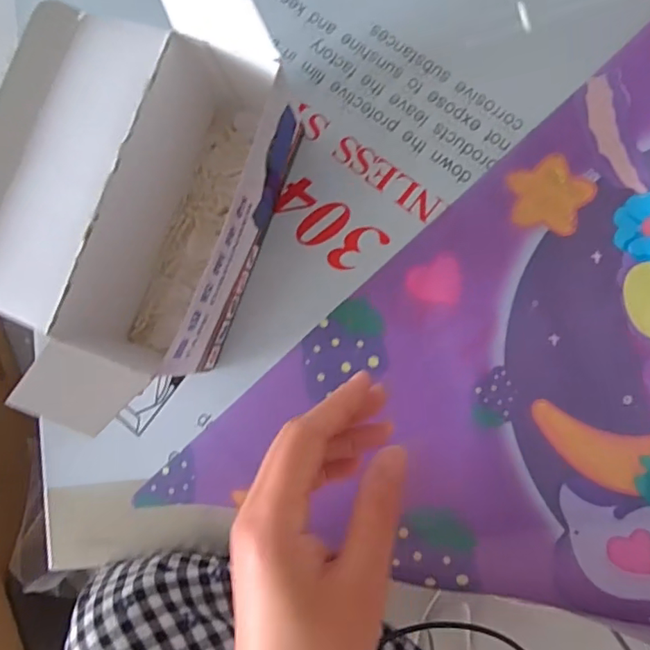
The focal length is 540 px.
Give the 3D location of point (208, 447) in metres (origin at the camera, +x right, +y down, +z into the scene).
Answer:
(-0.092, 0.096, 0.427)

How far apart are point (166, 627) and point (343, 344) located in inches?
8.74

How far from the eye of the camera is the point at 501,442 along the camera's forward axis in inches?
15.55

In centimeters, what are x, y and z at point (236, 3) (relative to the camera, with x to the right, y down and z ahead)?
(-5.0, -18.1, 29.4)

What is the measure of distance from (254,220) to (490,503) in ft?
0.87

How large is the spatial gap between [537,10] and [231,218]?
30.1cm

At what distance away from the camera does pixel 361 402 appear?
0.844 ft

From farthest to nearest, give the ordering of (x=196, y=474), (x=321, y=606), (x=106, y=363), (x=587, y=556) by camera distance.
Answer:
(x=196, y=474) → (x=587, y=556) → (x=106, y=363) → (x=321, y=606)

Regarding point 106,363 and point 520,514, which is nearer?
point 106,363

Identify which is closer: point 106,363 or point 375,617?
point 375,617

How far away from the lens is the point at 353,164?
423mm

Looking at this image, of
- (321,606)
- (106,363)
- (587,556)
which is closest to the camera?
(321,606)

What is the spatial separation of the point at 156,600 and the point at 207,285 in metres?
0.21

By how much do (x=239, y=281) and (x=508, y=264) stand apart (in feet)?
0.67

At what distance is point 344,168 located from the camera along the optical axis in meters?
0.42

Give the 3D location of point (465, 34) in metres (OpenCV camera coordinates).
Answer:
(0.113, -0.233, 0.419)

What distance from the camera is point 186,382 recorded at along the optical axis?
433 millimetres

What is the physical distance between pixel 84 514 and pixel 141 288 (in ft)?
0.62

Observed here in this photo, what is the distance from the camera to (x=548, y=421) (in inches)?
15.39

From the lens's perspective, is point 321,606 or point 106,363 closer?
point 321,606

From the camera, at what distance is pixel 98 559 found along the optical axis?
44.3 centimetres

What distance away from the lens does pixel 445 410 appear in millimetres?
401

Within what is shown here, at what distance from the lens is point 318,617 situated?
0.674 feet
